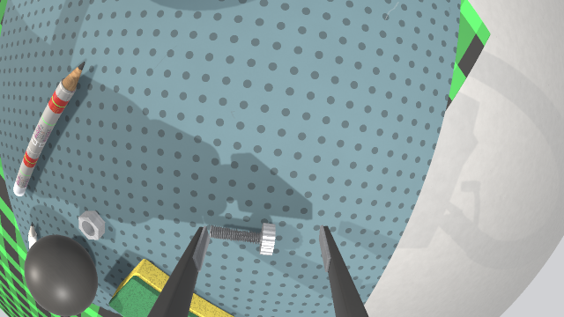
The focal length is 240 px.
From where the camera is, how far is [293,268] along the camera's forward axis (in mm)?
157

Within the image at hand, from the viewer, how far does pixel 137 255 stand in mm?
148

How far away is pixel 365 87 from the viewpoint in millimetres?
122

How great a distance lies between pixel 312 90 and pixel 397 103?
0.168 ft

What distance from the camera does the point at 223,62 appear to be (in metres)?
0.11

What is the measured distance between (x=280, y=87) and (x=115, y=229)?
0.15 m

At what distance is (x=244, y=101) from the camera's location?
12.1cm

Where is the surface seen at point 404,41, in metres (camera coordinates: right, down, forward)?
(0.071, -0.068, 0.115)

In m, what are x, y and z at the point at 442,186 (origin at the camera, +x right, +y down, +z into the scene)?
(0.872, 0.150, 1.092)

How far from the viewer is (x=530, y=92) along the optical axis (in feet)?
3.13

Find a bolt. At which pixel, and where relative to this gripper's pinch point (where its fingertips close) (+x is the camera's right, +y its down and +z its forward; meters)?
(245,236), offset (-0.011, 0.003, 0.003)

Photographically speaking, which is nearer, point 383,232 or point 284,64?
point 284,64

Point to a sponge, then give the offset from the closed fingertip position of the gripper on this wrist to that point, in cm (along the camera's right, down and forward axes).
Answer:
(147, 292), offset (-8.1, 5.0, -0.2)

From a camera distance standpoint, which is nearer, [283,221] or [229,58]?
[229,58]

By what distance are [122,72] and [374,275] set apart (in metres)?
0.23

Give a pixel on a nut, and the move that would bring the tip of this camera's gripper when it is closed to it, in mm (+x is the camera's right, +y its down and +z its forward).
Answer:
(95, 222), offset (-121, 3, 0)

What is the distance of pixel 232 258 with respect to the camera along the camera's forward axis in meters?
0.15

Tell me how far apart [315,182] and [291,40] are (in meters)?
0.08

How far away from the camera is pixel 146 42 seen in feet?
0.35

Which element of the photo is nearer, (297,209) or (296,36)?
(296,36)

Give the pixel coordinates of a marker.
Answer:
[46, 128]

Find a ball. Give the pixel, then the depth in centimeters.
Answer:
(61, 275), 9.8 centimeters
